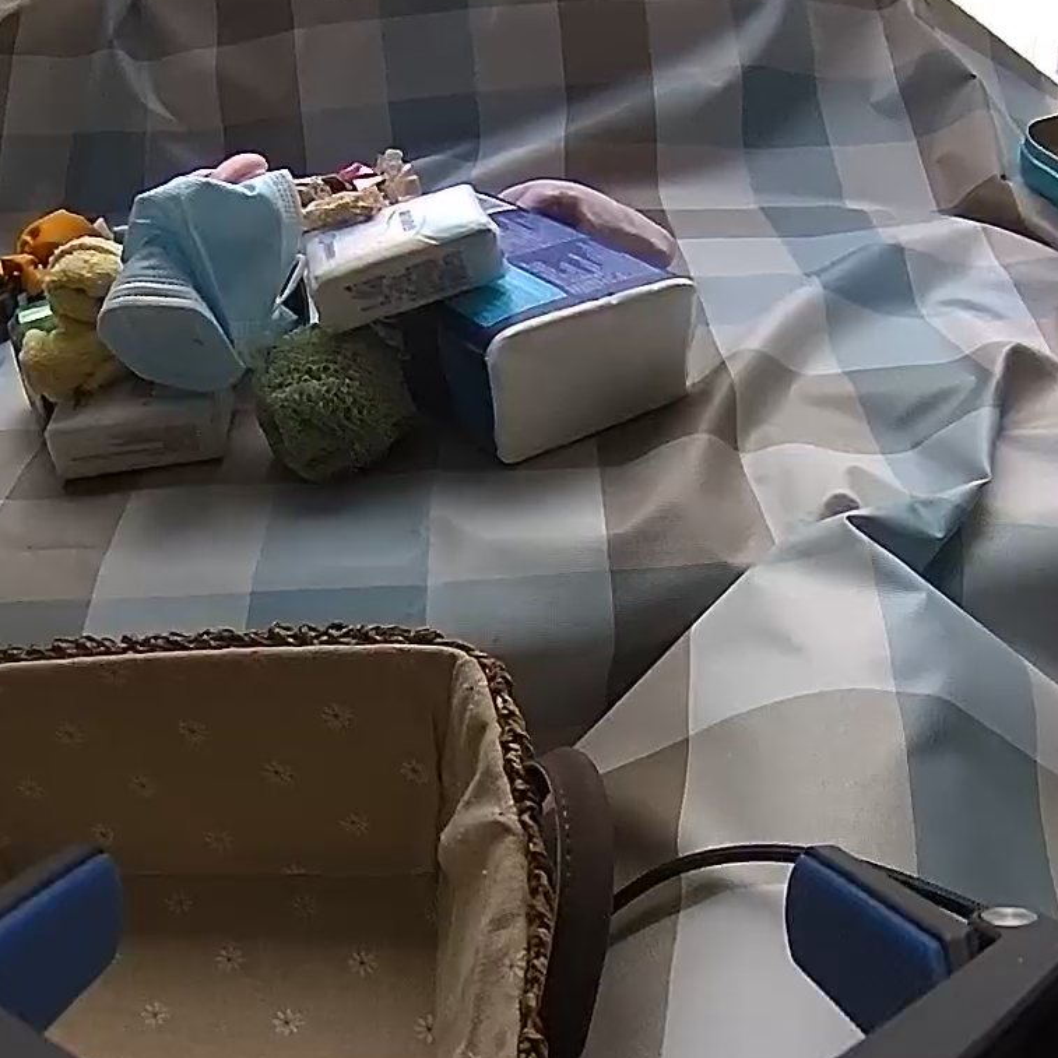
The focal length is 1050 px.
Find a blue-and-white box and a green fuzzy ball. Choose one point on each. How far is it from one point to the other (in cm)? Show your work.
Blue-and-white box: pixel (577, 337), depth: about 38.9 cm
Green fuzzy ball: pixel (333, 400), depth: about 38.2 cm
Offset across the image: about 9.5 cm
Depth offset = 38.9 - 38.2 = 0.7 cm
Straight-line distance = sqrt(offset across the image^2 + depth offset^2) = sqrt(9.5^2 + 0.7^2) = 9.5 cm
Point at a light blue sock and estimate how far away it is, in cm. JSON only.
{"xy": [200, 281], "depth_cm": 38.5}
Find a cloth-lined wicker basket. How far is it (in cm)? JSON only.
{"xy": [172, 658], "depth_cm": 32.2}
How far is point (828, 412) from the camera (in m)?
0.422
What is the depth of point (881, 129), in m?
0.643
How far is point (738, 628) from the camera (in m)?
0.317
